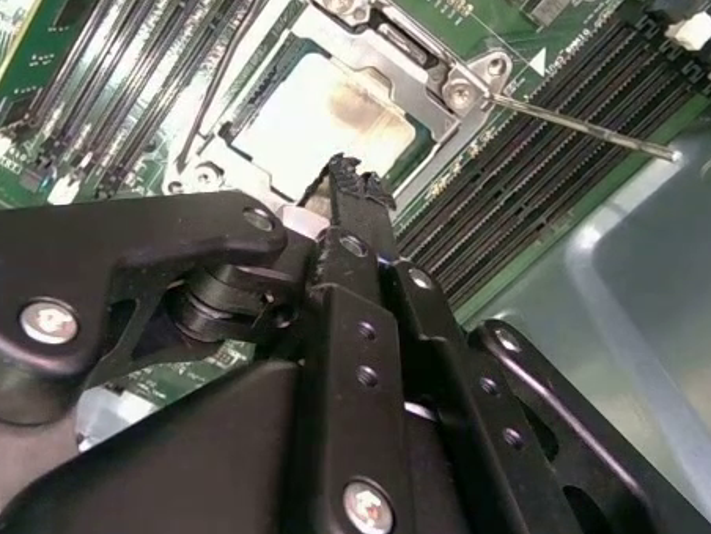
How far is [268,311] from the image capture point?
0.113 m

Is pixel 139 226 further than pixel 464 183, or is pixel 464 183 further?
pixel 464 183

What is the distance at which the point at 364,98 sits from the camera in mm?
185

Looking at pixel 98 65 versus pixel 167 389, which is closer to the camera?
pixel 98 65

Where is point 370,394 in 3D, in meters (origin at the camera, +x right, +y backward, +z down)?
(0.002, -0.081, 0.016)

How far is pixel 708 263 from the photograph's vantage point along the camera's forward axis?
18.0cm

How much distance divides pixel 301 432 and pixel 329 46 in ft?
0.430

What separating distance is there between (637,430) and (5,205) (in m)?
0.208

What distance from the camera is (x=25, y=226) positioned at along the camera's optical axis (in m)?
0.077

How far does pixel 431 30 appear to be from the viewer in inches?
7.17

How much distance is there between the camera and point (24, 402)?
6.3 cm

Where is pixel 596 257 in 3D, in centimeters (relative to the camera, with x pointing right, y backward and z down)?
(8.0, -21.5, -0.3)

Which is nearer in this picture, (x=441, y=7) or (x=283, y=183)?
(x=441, y=7)

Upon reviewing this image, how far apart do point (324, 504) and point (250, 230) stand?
5.8cm

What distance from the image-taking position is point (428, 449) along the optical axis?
0.088 meters

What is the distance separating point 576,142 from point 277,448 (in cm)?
16.3

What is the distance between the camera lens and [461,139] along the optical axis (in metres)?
0.201
